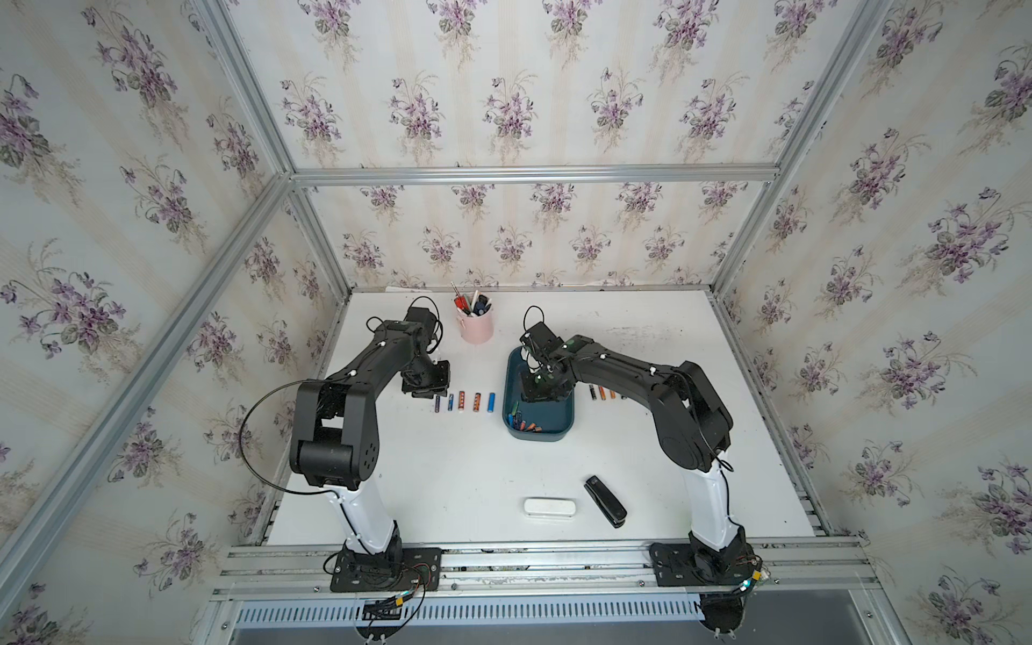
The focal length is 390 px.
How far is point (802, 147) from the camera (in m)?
0.90
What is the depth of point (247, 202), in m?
0.84
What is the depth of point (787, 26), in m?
0.77
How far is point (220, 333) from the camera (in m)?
0.77
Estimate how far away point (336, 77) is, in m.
0.81
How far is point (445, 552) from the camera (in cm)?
77.7
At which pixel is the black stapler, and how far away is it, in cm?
(612, 509), 78.6 cm
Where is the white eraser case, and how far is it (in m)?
(530, 506), 0.798 m
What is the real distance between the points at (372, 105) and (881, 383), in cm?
118.4
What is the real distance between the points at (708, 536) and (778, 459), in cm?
39.3
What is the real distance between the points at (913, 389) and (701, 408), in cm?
45.7
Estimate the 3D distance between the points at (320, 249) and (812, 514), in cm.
136.5
